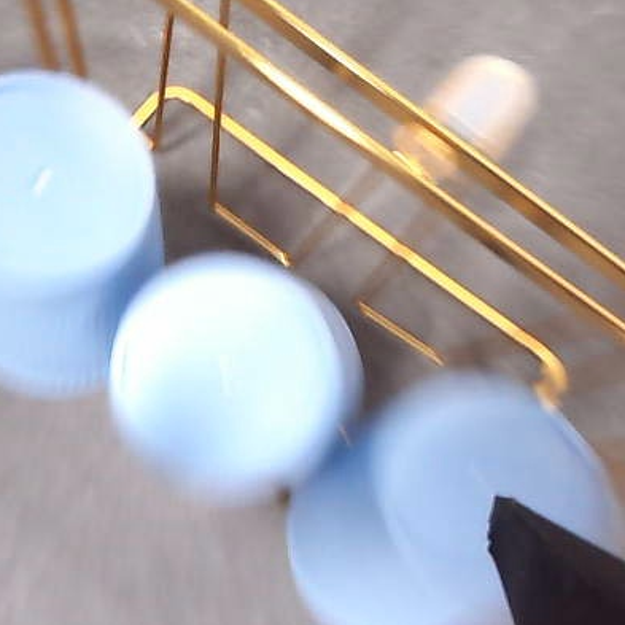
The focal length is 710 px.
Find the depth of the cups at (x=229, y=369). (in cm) 17.4
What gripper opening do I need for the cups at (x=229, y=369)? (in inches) 2.4
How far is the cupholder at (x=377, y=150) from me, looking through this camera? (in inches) 6.2
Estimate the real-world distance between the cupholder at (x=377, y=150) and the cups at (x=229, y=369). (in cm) 6.1
